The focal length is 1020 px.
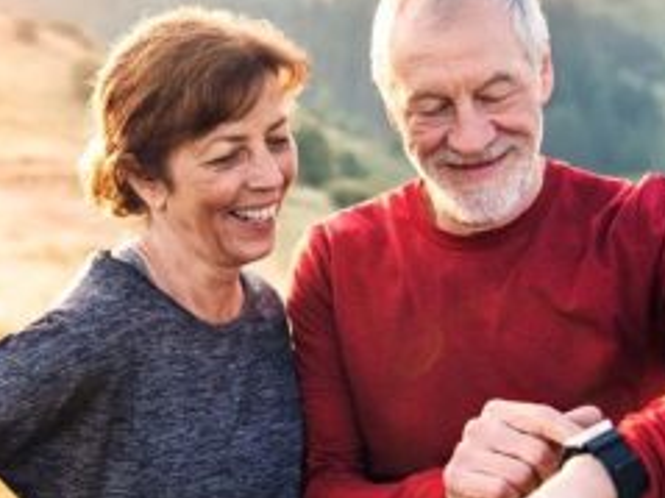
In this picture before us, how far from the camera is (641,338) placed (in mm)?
2492

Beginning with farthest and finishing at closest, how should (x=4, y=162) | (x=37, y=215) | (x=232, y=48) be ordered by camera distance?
(x=4, y=162)
(x=37, y=215)
(x=232, y=48)

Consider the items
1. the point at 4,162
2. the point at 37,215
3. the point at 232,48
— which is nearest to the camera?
the point at 232,48

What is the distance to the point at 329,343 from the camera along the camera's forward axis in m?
2.64

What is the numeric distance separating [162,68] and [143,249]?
0.43 m

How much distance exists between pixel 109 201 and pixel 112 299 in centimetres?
43

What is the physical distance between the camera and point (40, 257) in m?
19.8

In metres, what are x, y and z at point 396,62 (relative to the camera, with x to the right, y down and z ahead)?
(0.15, -0.46, 2.53)

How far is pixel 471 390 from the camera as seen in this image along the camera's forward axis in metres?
2.46

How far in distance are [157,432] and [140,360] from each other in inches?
6.7

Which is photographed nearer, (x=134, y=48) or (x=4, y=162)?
(x=134, y=48)

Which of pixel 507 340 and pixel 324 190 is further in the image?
pixel 324 190

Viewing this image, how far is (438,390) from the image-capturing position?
249 centimetres

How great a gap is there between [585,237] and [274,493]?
959 millimetres

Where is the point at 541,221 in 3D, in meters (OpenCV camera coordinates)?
(0.50, -0.07, 2.55)

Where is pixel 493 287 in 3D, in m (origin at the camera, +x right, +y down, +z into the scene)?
(0.38, 0.09, 2.50)

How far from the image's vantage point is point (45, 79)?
58181 mm

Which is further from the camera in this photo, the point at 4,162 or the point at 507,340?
the point at 4,162

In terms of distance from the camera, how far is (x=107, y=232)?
25004 mm

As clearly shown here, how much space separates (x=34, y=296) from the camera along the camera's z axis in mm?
15649

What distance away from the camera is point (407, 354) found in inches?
99.0

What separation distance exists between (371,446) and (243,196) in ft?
2.31

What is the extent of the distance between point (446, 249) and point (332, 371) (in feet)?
1.38
